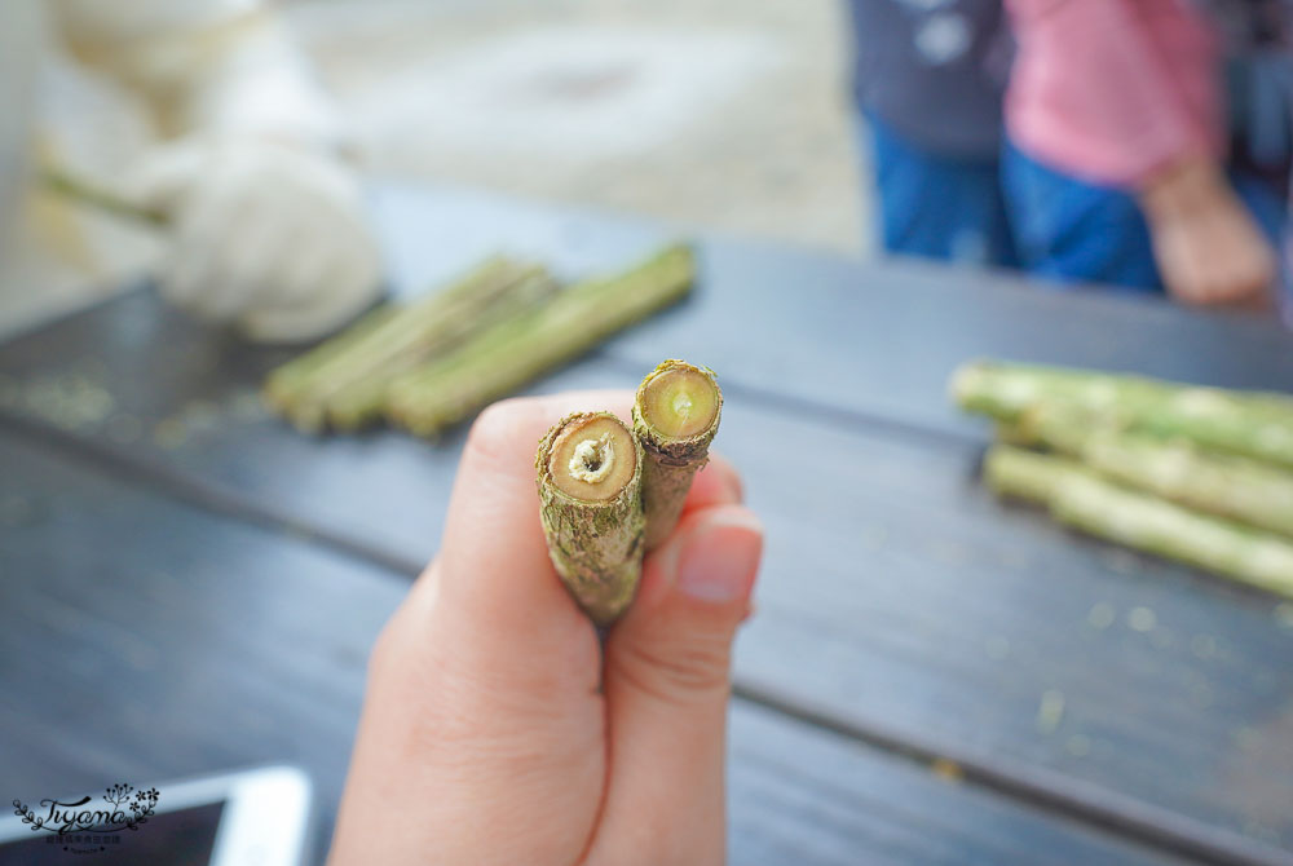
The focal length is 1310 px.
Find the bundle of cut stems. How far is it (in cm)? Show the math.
Location: (534, 341)
Endpoints: (389, 419), (692, 261)
Apparent span = sqrt((692 - 389)^2 + (419 - 261)^2) = 342 px
Actual span: about 12.8 cm
Distance from the camera = focal length * actual span / apparent span = 1310 * 12.8 / 342 = 49.0 cm
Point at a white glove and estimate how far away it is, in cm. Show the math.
Location: (261, 235)
Endpoints: (140, 166), (373, 297)
Apparent span = sqrt((373 - 140)^2 + (297 - 166)^2) = 267 px
Actual span: about 10.9 cm
Distance from the camera = focal length * actual span / apparent span = 1310 * 10.9 / 267 = 53.5 cm
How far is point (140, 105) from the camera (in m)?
0.742
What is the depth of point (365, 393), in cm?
47.6
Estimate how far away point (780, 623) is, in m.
0.371
